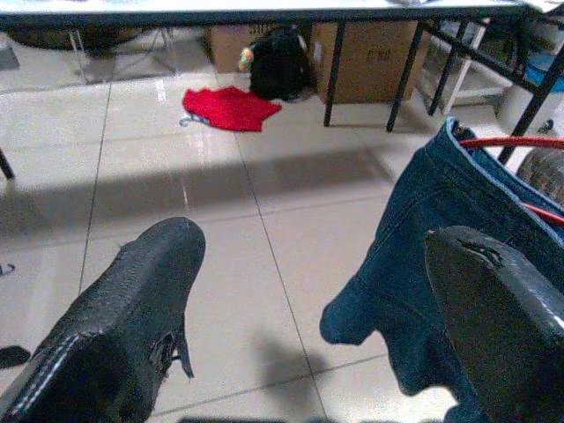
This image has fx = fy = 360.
How far do you reckon the spot at pixel (284, 278) is from the jeans at (407, 229)? A rough figure will do.
Best guess: 0.71m.
Quick one: depth of the spot at pixel (284, 278)? A rough figure will do.
It's roughly 1.04m from the lens.
Depth estimate for the jeans at (407, 229), please. A rough figure will do.
Estimated at 0.37m.
